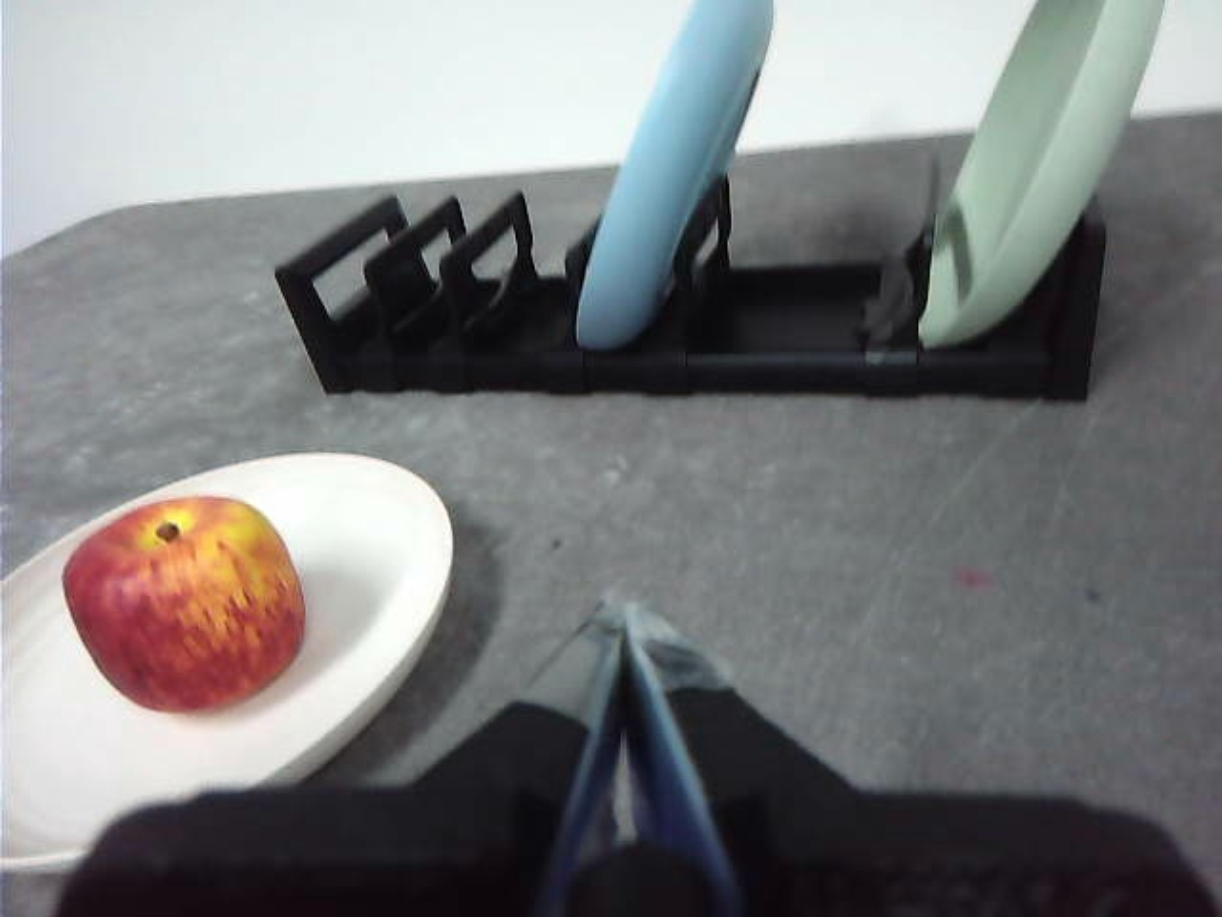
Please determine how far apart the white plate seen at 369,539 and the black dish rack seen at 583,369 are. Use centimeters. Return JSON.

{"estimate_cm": 13.8}

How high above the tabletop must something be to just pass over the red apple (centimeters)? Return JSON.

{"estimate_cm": 6.9}

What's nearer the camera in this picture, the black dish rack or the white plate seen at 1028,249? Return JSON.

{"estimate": "white plate"}

